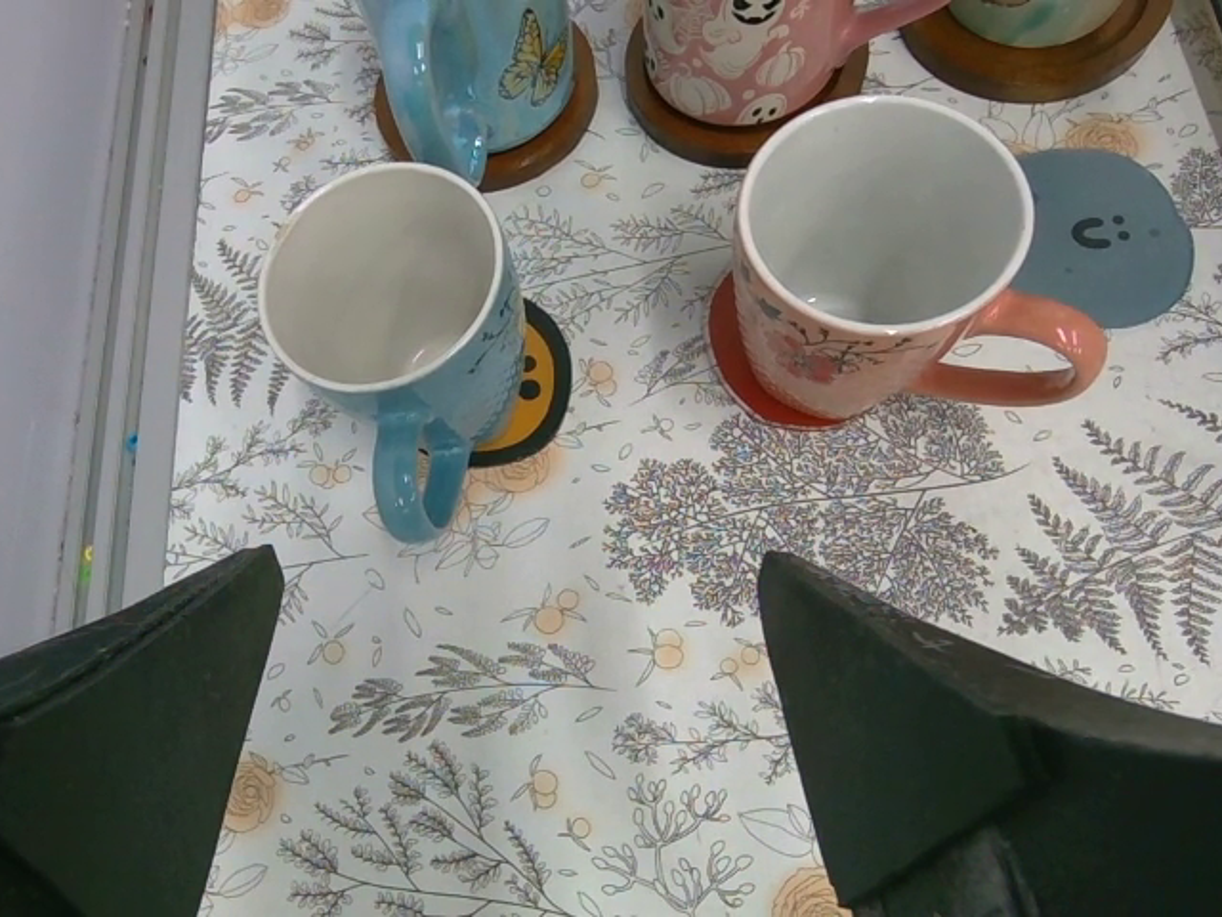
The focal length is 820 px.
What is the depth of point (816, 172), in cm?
27.1
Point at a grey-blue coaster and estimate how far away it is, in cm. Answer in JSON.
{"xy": [1110, 249], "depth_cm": 32.8}
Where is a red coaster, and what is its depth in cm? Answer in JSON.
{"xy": [774, 411], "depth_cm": 33.1}
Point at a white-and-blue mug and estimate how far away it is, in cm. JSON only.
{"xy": [390, 300], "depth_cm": 33.0}
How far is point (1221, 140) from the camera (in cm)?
33.5
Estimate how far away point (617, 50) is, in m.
0.401
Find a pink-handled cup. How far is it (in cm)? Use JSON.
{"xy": [884, 205], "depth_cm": 28.1}
